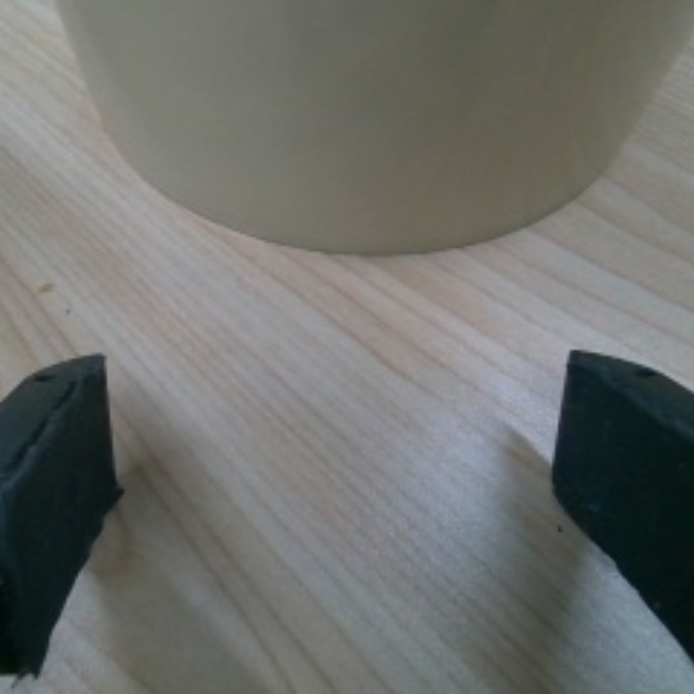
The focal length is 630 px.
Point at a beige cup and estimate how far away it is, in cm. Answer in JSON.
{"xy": [360, 125], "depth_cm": 9.9}
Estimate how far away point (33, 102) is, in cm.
15.0
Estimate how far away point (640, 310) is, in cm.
12.0
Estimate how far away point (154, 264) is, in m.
0.126
